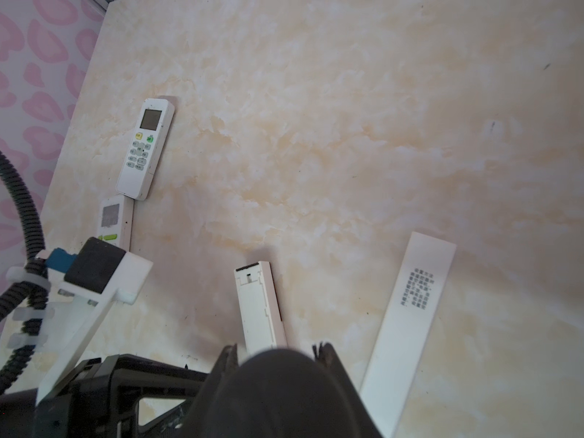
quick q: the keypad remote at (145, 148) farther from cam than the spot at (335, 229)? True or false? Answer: true
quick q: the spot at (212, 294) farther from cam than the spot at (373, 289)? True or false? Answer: true
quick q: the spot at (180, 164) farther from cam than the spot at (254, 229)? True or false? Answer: true
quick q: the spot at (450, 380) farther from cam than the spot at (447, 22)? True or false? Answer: false
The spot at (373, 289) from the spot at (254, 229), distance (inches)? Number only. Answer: 4.8
